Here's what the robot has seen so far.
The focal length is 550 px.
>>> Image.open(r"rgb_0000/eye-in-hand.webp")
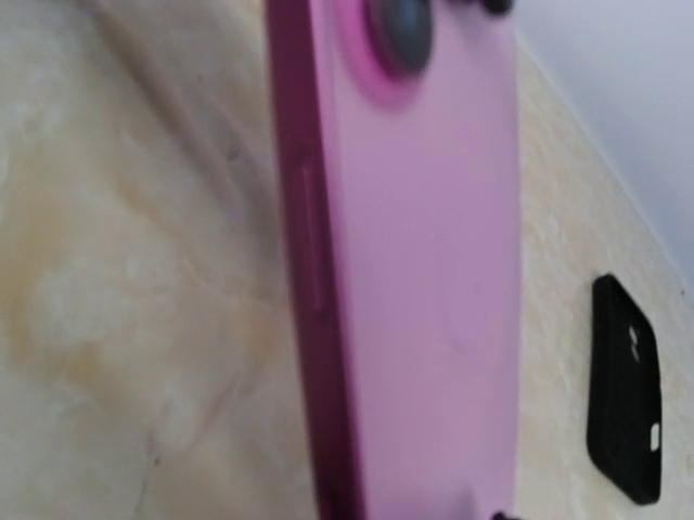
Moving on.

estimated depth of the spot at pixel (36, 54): 168 millimetres
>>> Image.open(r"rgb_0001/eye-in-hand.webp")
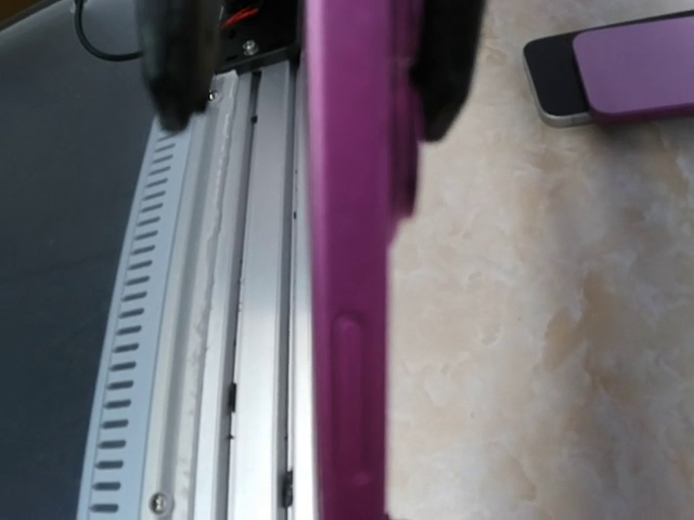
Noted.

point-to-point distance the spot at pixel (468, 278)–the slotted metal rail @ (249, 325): 110 millimetres
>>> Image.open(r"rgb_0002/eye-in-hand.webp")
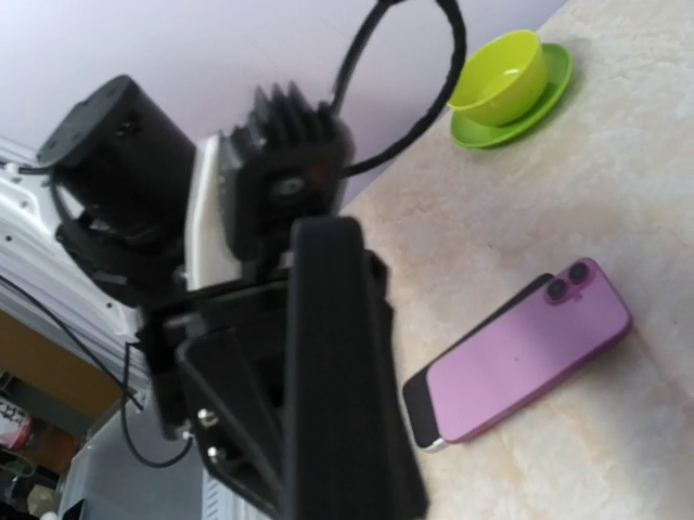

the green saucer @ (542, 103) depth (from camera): 515 millimetres
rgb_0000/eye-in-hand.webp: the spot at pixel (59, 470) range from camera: 125 millimetres
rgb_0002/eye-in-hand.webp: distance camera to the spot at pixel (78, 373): 1558 millimetres
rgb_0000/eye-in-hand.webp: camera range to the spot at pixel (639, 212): 569 millimetres
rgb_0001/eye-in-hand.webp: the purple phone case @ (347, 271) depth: 52 millimetres
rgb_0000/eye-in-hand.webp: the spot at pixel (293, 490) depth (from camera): 165 millimetres
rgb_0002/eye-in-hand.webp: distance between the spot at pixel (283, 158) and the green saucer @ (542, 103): 446 millimetres
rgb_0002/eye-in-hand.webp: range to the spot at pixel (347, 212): 698 millimetres
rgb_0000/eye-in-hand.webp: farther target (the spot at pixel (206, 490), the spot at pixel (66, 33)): the spot at pixel (66, 33)
